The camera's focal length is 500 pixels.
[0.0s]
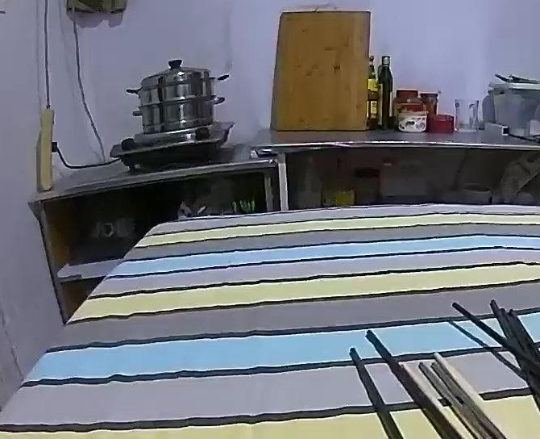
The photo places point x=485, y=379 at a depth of 0.28m.
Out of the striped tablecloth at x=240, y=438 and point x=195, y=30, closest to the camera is the striped tablecloth at x=240, y=438.
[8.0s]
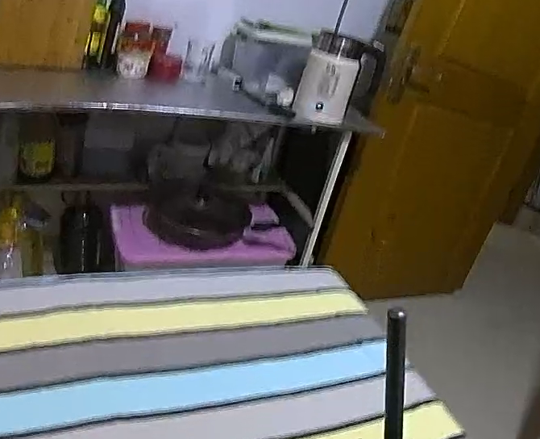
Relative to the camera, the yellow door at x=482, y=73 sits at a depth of 1.54m.
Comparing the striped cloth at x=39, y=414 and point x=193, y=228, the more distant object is point x=193, y=228.
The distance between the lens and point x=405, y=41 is 1.39m.
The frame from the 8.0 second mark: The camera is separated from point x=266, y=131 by 1.63m.
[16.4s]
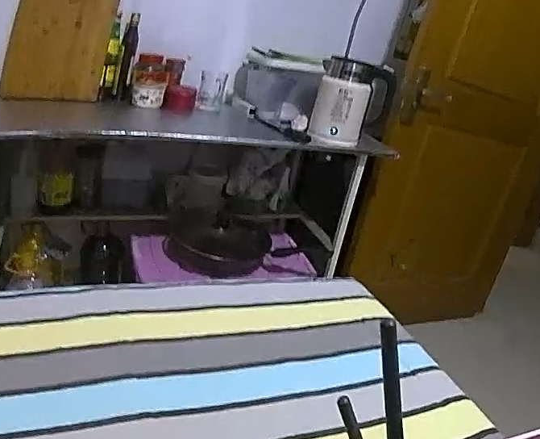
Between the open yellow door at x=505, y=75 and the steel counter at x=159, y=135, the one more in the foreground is the steel counter.
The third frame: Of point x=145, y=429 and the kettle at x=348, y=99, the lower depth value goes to point x=145, y=429.
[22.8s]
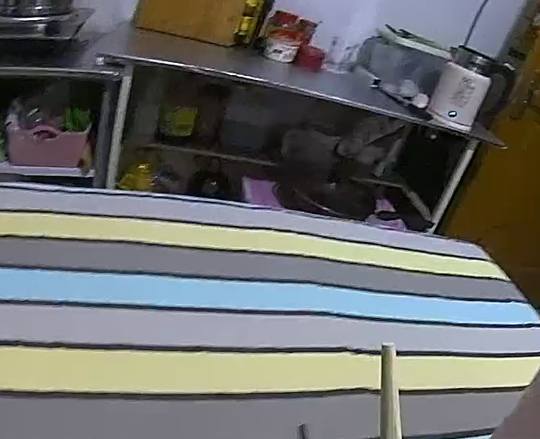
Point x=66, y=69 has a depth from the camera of 1.06m.
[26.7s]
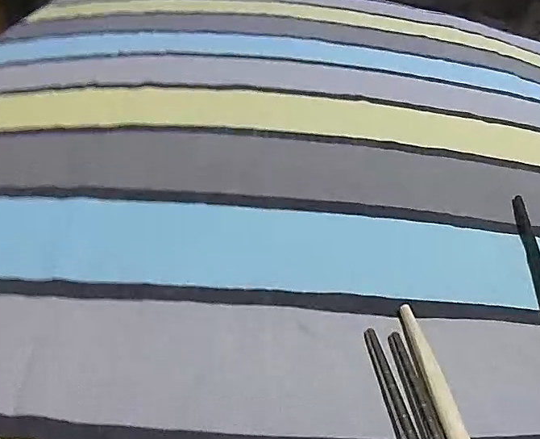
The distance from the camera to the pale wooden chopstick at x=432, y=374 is 0.14m.
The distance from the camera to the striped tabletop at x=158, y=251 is 0.18m.
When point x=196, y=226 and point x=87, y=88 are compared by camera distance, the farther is point x=87, y=88.
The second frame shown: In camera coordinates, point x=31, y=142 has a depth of 1.33m.
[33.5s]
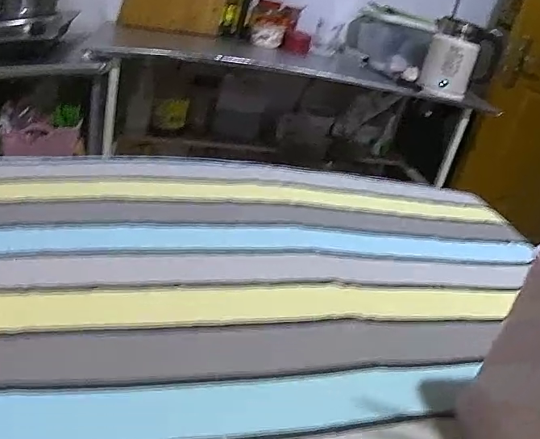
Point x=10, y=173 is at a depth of 0.54m.
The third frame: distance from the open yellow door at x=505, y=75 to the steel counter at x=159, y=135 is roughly 1.17m
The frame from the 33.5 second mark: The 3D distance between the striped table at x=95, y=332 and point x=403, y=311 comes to 0.26m.
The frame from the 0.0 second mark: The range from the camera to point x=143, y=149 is 1.38m.
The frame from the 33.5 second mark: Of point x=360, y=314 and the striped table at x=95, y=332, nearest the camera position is the striped table at x=95, y=332.
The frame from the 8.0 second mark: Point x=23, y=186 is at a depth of 1.36m.
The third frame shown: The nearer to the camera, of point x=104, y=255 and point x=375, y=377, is point x=375, y=377.
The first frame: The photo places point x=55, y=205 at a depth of 1.43m.
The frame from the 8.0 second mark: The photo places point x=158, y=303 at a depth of 0.54m.
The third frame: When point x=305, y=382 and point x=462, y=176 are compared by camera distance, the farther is point x=462, y=176.
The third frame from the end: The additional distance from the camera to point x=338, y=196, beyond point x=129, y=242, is 0.98m.
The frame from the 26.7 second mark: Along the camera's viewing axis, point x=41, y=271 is 0.17m out.
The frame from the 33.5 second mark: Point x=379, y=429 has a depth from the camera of 0.30m.
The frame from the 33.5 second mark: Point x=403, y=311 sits 0.42m from the camera.
